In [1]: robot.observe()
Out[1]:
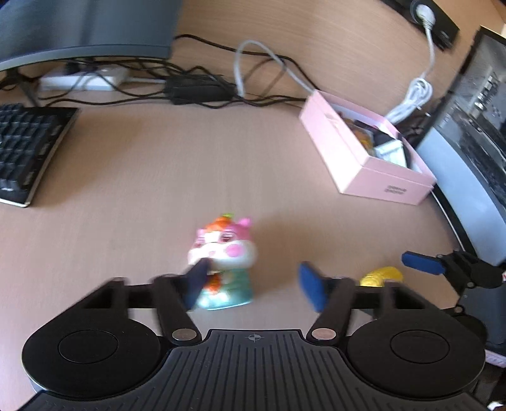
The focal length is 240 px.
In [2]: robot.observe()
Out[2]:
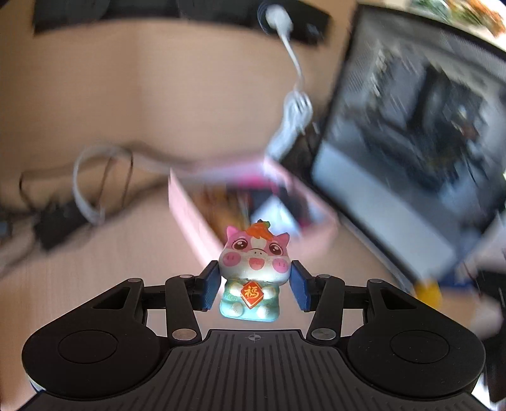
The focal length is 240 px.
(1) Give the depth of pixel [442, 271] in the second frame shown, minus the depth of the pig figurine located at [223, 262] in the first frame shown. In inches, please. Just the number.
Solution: 5.3
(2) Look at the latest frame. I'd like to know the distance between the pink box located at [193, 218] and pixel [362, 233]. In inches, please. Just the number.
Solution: 11.4
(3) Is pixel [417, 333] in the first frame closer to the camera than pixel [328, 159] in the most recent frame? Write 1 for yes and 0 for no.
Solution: 1
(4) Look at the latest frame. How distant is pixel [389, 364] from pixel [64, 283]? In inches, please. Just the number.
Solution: 13.8
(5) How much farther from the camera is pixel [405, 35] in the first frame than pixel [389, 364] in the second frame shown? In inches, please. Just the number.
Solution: 10.4
